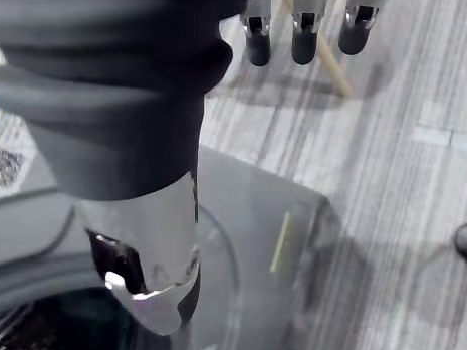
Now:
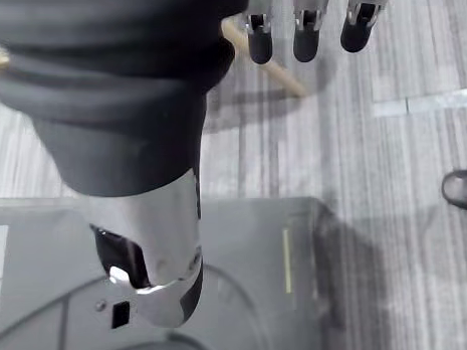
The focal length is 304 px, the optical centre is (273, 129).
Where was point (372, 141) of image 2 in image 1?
[401, 161]
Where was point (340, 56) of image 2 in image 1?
[399, 70]
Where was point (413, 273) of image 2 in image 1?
[397, 300]
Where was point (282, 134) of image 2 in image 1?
[315, 126]
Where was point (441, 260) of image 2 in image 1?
[430, 300]
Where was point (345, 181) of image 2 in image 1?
[361, 191]
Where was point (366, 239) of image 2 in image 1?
[362, 252]
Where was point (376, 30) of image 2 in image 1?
[444, 53]
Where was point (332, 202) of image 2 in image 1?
[341, 207]
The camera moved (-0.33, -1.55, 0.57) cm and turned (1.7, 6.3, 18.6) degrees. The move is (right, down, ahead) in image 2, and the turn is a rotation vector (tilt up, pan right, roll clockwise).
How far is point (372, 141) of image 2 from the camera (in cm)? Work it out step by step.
Same point in image 1: (401, 161)
Lens distortion: small
Without the rotation = (401, 161) rotated by (-1.7, -6.3, -18.6) degrees = (369, 133)
Shift in y = 133 - 141 = -8 px, too small to triangulate
Depth by eye ≈ 58.9 cm
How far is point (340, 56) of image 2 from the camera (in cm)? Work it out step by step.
Same point in image 1: (399, 70)
Lens distortion: small
Without the rotation = (399, 70) rotated by (-1.7, -6.3, -18.6) degrees = (339, 51)
Shift in y = 51 - 56 = -5 px, too small to triangulate
Depth by eye ≈ 64.8 cm
